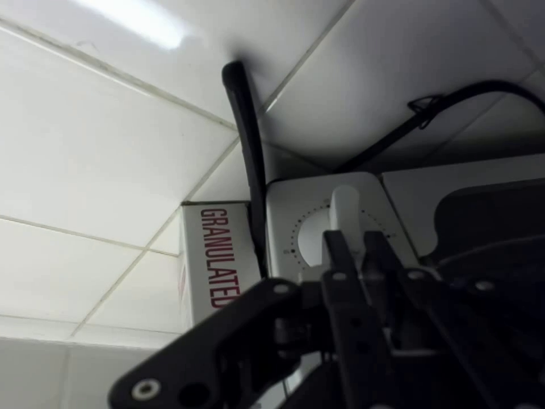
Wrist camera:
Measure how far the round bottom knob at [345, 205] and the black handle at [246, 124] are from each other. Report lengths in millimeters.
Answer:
Approx. 59 millimeters.
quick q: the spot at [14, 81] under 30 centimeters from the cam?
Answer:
Yes.
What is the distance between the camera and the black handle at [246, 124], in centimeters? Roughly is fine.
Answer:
Approx. 19 centimeters.
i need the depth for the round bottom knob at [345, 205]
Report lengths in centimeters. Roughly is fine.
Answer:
Approx. 18 centimeters.
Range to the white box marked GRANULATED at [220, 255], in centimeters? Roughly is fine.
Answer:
Approx. 22 centimeters.
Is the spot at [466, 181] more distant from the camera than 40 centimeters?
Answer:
No.
